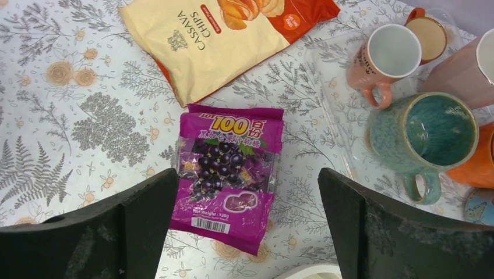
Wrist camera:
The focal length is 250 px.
The purple bag located at x=227, y=192 is at a depth of 12 in.
To bring the tool in line with the purple bag located at x=227, y=192, nudge it left.
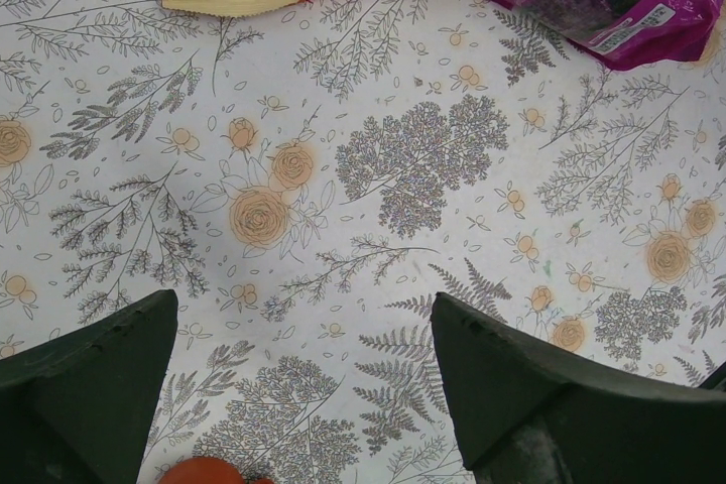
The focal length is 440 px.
The purple snack packet located at x=629, y=22 is at a depth of 11 in.
To bring the tool in line with the purple snack packet located at x=629, y=22, nudge it right.
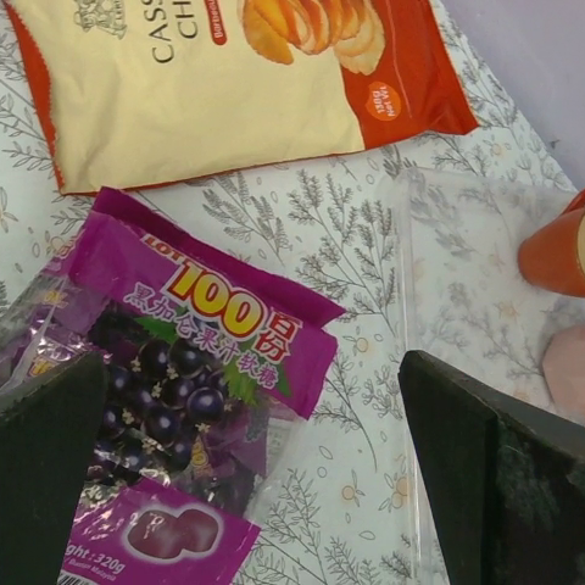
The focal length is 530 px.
The purple candy bag located at x=161, y=367 is at a depth of 8 in.
To bring the tool in line with the purple candy bag located at x=161, y=367, nudge it left.
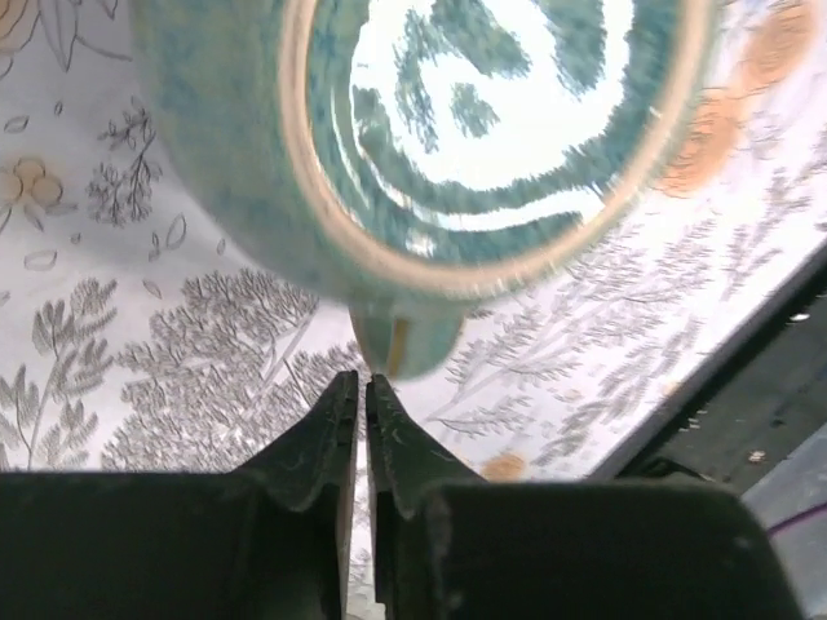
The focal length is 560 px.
The inverted mug located at x=464, y=129 is at a depth of 3 in.
To bring the tool in line with the inverted mug located at x=464, y=129, nudge it right.
